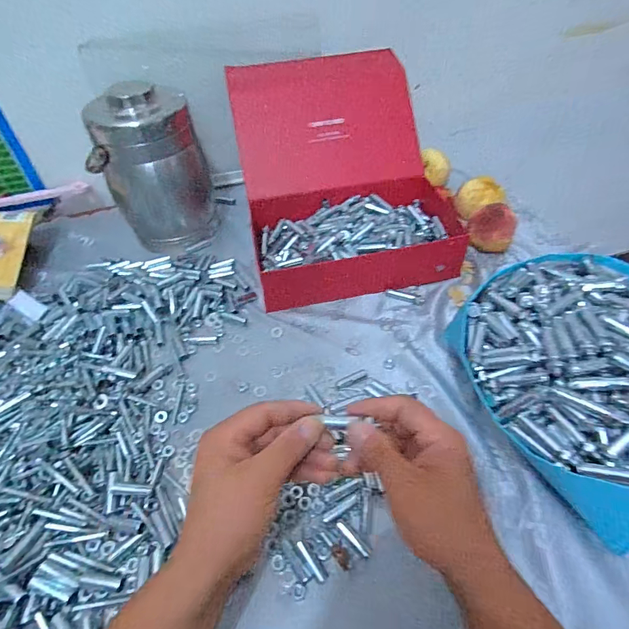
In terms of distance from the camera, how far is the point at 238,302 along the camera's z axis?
0.58 metres

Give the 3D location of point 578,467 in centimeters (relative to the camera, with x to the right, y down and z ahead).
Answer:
(21.6, 12.6, 32.8)

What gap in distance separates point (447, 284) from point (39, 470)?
0.55 meters

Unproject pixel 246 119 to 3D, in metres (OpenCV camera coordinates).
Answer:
(-0.108, -0.310, 0.634)

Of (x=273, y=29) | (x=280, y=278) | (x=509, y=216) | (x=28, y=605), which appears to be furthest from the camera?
(x=273, y=29)

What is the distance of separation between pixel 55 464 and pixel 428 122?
3.039 ft

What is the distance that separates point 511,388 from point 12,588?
0.48 metres

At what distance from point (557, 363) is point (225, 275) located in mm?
462

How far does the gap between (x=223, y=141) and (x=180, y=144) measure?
242mm

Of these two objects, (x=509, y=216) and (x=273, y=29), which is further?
(x=273, y=29)

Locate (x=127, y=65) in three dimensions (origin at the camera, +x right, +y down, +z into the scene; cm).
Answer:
(-32.3, -43.1, 69.0)

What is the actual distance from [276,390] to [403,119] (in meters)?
0.50

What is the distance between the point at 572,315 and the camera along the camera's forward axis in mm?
388

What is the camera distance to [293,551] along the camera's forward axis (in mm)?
372

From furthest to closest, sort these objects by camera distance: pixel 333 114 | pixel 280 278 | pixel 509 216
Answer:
pixel 333 114, pixel 509 216, pixel 280 278

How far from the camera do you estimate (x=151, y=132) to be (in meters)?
0.57

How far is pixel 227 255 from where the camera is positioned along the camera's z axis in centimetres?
66.6

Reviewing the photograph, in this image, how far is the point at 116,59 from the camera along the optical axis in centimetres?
67.8

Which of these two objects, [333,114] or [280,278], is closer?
[280,278]

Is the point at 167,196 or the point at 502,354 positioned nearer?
the point at 502,354

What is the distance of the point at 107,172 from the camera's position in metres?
0.60

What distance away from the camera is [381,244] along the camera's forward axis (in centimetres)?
57.4

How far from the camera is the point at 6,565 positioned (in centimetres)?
34.9
